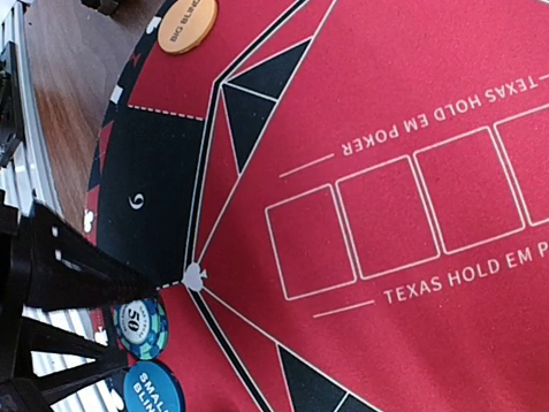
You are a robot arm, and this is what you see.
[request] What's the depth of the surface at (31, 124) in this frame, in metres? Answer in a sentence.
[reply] The surface at (31, 124) lies at roughly 0.341 m from the camera.
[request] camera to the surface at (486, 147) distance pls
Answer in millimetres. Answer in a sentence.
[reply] In camera coordinates, the surface at (486, 147) has a depth of 144 mm.
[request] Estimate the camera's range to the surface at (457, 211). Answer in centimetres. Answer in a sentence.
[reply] The surface at (457, 211) has a depth from the camera of 14.7 cm.
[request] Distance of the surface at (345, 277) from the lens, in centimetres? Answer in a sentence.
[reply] The distance from the camera to the surface at (345, 277) is 16.5 cm.
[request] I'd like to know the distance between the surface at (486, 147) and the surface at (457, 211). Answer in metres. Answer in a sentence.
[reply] Measured in 3D, the distance from the surface at (486, 147) to the surface at (457, 211) is 0.029 m.
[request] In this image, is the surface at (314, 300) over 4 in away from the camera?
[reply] Yep
